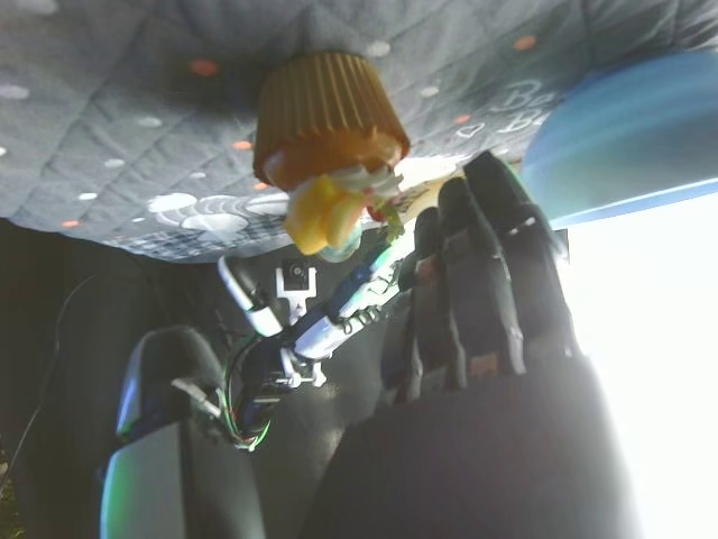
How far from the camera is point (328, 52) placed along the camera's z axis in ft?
0.393

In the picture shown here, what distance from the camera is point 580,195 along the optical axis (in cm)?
15.4

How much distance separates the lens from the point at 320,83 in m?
0.111
